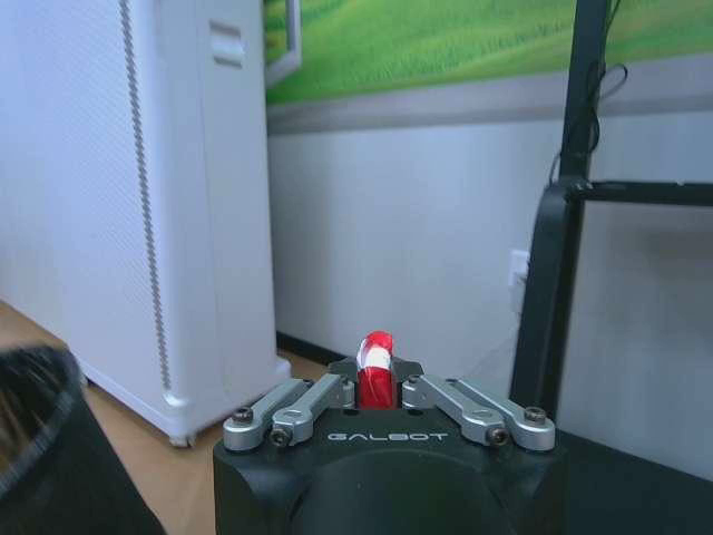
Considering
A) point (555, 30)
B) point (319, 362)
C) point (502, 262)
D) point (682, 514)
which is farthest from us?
point (319, 362)

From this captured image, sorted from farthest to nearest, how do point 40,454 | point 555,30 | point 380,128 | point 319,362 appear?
point 319,362, point 380,128, point 555,30, point 40,454

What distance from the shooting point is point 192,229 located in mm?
848

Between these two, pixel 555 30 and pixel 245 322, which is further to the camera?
pixel 245 322

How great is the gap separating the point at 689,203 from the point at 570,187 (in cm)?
15.1

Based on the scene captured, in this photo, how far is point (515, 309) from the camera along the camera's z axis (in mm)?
921

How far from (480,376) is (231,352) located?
0.574 meters

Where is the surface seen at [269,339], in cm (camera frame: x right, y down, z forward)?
(-20.2, 16.2, 106.3)

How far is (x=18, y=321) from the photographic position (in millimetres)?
1694

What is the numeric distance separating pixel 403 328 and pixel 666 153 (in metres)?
0.662

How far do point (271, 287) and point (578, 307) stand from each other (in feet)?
2.182

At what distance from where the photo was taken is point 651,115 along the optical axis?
71.6 cm

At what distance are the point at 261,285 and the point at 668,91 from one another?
0.852 meters

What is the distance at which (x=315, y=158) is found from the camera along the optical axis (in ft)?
3.940

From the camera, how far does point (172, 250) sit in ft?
2.694

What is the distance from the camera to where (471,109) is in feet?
2.961

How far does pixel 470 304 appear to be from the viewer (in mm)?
993

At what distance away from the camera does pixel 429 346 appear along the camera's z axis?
108.9 cm

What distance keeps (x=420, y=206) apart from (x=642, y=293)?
1.569 feet

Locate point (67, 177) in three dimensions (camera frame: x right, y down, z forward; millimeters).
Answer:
(-661, -221, 1003)

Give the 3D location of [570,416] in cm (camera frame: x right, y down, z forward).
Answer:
(45.3, 29.7, 89.6)

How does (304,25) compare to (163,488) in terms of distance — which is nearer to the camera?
(163,488)

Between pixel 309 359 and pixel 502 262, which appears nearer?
pixel 502 262
